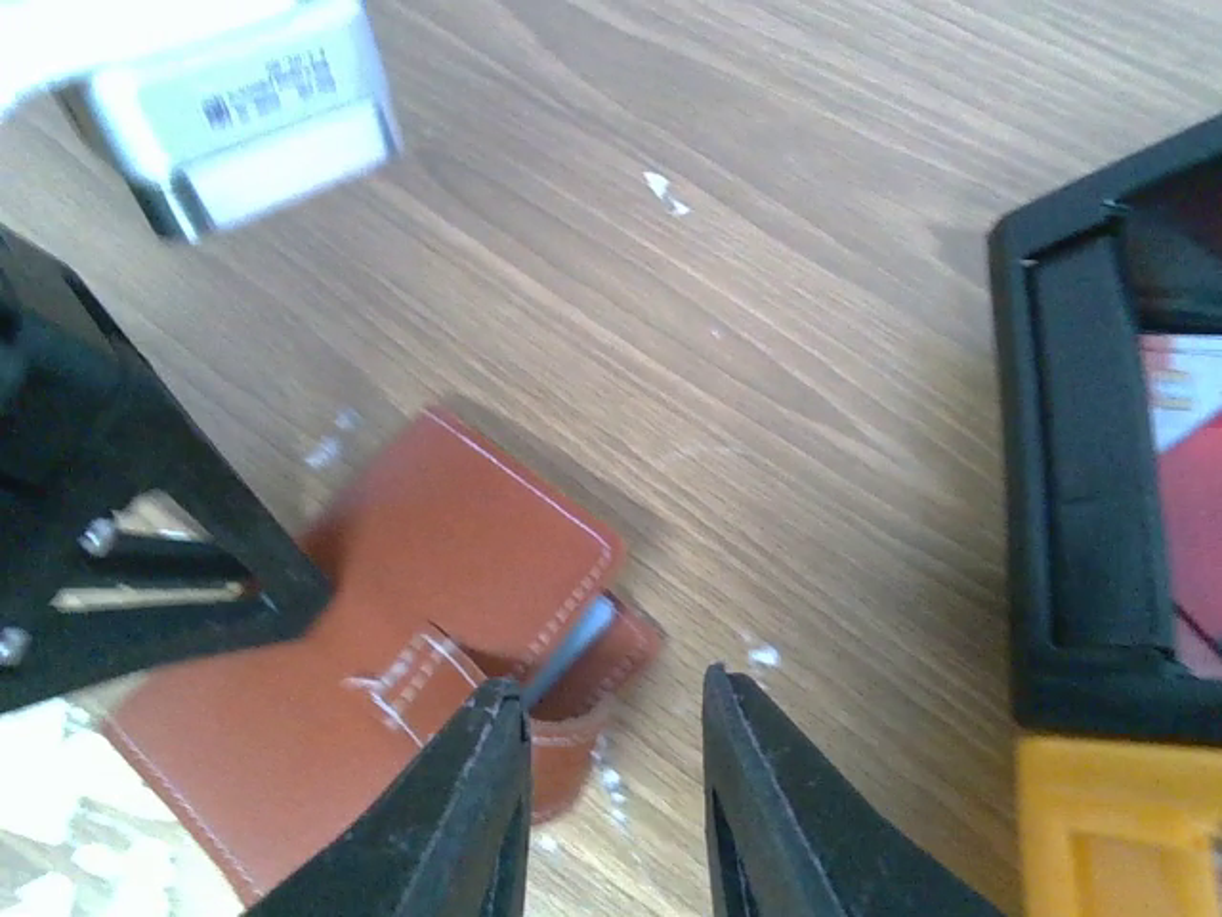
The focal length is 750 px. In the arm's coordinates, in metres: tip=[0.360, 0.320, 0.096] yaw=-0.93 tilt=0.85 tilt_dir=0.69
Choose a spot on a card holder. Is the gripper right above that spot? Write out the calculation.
Card holder: pixel (464, 564)
Going straight down, the gripper lands at: (637, 739)
Error right in the picture ≈ -0.038 m
Error up in the picture ≈ 0.037 m
Picture right, in the arm's axes = (cos(yaw), sin(yaw)) = (cos(-0.93), sin(-0.93)) = (0.598, -0.802)
Picture up, in the arm's axes = (-sin(yaw), cos(yaw)) = (0.802, 0.598)
Move = error right · picture right + error up · picture up = -0.038 · (0.598, -0.802) + 0.037 · (0.802, 0.598) = (0.007, 0.053) m
Target = tip + move = (0.360, 0.320) + (0.007, 0.053) = (0.367, 0.373) m
Length of the move = √(0.007² + 0.053²) = 0.053 m
Lined up (within 0.02 m)? 0.053 ≥ 0.02, so no
